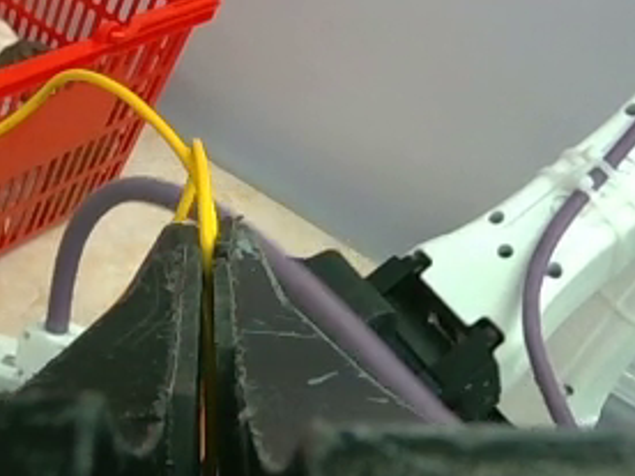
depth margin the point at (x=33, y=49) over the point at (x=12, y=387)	45 centimeters.
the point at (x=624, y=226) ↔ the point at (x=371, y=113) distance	54 centimeters.
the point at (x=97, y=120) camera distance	72 centimeters.
